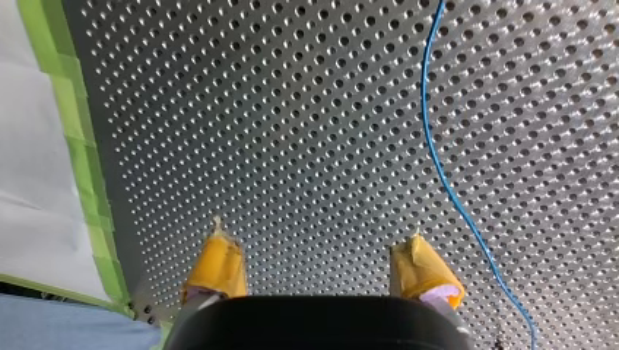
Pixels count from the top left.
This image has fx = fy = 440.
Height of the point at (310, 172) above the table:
0 millimeters
